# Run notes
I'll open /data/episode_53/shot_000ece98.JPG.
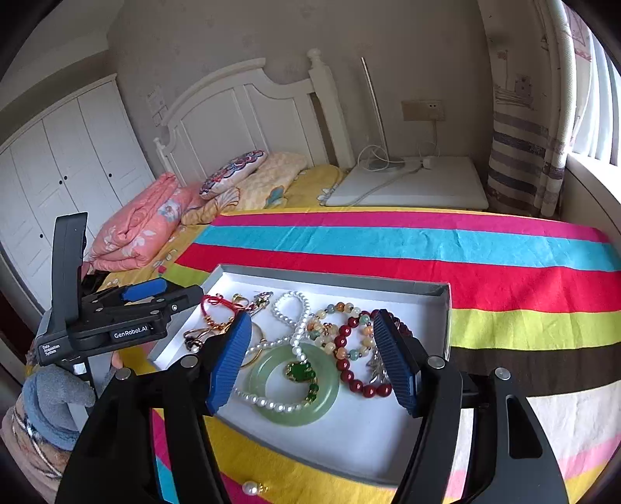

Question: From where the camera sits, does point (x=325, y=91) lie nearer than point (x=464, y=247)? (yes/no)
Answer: no

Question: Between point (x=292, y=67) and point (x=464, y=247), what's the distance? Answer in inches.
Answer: 42.0 in

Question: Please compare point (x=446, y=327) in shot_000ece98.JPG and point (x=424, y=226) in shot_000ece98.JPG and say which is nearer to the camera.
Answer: point (x=446, y=327) in shot_000ece98.JPG

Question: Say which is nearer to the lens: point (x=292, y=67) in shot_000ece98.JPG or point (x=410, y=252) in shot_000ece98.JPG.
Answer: point (x=410, y=252) in shot_000ece98.JPG

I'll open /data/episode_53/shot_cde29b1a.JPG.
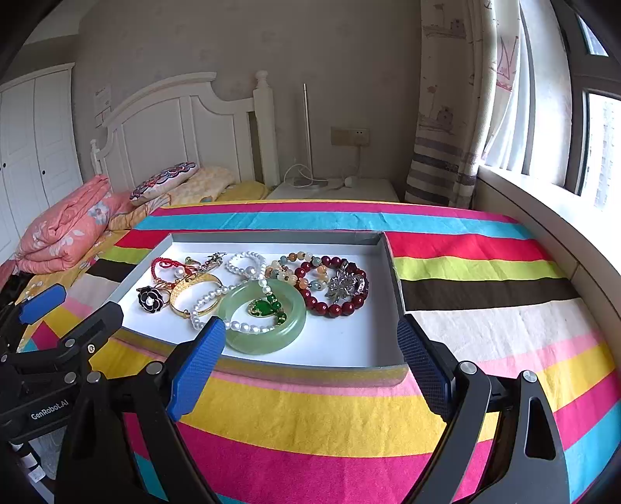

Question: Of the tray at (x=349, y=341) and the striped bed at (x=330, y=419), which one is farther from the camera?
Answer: the tray

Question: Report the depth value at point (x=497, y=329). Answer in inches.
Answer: 6.6 in

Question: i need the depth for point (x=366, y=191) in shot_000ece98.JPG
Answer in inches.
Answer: 29.6 in

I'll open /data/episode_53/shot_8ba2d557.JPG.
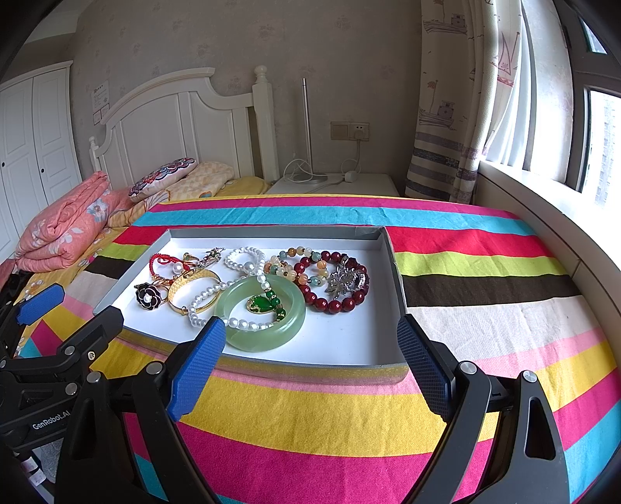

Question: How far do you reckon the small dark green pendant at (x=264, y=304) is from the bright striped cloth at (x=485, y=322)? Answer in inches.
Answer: 8.1 in

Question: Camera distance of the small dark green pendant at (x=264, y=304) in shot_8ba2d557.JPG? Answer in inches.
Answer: 8.1 in

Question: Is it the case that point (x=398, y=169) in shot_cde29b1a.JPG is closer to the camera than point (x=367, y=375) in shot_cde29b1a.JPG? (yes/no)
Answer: no

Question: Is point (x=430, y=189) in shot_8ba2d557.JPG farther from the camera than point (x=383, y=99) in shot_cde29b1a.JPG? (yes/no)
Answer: no

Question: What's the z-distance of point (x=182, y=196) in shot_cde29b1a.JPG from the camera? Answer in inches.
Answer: 33.2 in

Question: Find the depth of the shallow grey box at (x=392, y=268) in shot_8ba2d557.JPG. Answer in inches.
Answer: 8.2 in

